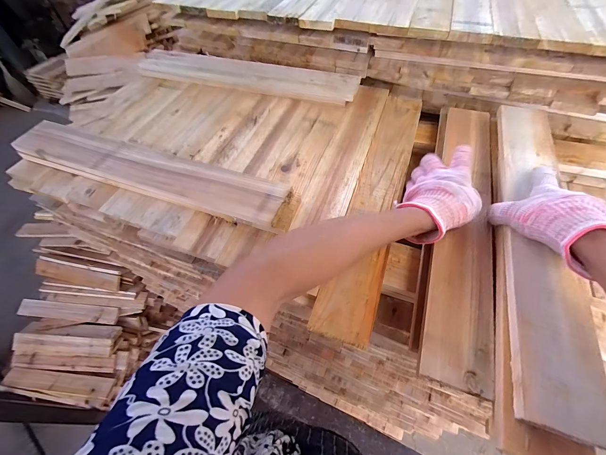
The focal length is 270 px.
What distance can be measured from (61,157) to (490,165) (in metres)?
0.695

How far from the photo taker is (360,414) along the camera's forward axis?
1151 mm

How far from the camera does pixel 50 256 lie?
1.219m

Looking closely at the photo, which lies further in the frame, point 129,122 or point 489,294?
point 129,122

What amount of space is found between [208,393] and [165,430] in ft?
0.091

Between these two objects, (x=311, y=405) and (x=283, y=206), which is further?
(x=311, y=405)

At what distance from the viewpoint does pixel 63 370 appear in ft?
3.782

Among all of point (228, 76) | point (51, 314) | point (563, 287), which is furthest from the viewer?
point (51, 314)

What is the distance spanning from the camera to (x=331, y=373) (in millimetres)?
861

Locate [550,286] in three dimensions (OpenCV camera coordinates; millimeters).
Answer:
(272, 65, 299)

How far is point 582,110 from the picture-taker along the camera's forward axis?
502mm

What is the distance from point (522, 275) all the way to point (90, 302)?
4.868 feet

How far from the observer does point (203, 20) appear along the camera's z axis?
611 mm

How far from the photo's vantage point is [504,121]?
1.526 ft

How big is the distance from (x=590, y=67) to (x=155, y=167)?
734 millimetres

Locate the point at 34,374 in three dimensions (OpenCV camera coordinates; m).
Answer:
(-1.110, 0.606, 1.127)

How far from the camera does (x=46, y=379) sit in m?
1.133

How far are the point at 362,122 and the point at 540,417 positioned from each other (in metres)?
0.479

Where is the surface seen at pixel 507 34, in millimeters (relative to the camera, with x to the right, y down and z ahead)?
(352, -332, 468)

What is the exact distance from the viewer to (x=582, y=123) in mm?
531

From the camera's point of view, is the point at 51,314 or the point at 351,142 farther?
the point at 51,314

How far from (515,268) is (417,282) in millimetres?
109

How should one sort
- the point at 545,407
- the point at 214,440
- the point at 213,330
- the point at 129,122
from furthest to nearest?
the point at 129,122
the point at 545,407
the point at 213,330
the point at 214,440
